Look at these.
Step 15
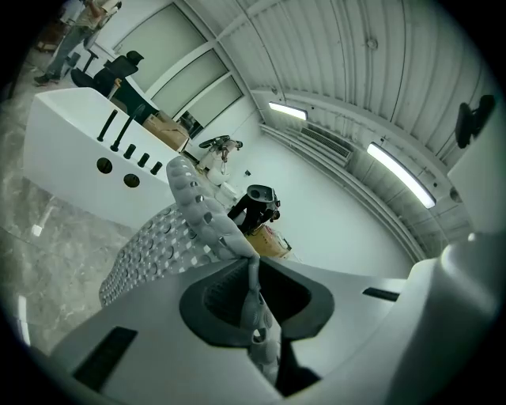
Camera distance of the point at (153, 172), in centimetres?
62
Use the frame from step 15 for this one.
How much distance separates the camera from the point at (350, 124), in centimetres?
147
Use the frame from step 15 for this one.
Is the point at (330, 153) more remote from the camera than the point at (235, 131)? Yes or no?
No
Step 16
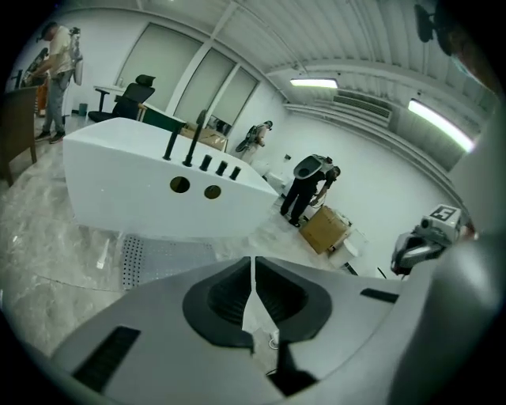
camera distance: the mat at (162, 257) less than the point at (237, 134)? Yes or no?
Yes
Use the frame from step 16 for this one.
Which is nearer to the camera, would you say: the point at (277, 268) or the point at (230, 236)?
point at (277, 268)
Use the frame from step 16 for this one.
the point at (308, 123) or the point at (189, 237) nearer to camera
point at (189, 237)
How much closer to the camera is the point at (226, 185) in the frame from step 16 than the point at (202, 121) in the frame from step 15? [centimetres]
222
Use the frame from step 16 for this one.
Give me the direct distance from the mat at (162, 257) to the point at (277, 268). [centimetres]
86
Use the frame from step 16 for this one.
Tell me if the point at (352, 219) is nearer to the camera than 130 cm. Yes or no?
No
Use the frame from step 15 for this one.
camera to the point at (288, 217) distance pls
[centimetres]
272
